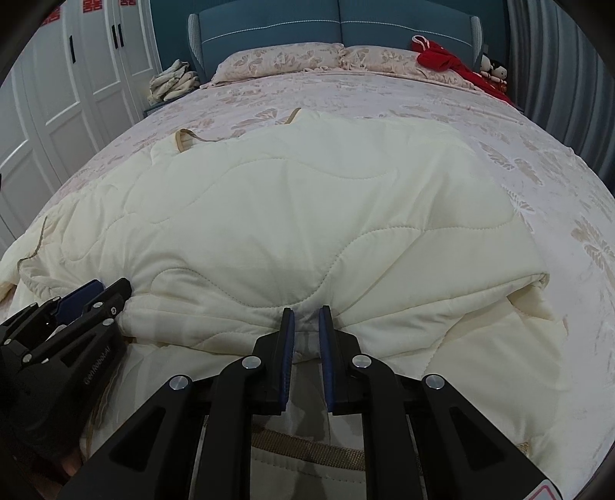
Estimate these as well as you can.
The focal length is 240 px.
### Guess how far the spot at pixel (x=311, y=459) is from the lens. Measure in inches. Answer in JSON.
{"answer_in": 2.9}

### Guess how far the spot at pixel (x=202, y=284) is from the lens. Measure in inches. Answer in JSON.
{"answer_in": 4.8}

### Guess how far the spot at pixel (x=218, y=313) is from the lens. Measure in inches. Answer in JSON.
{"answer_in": 4.5}

